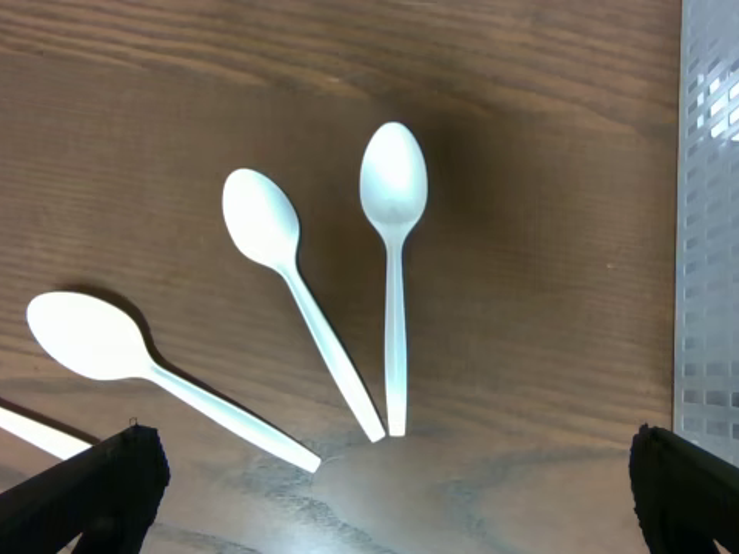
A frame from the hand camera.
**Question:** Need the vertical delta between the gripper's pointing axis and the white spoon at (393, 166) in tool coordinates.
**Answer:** up 0.5 centimeters

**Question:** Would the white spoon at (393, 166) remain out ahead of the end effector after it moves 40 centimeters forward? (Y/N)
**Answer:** N

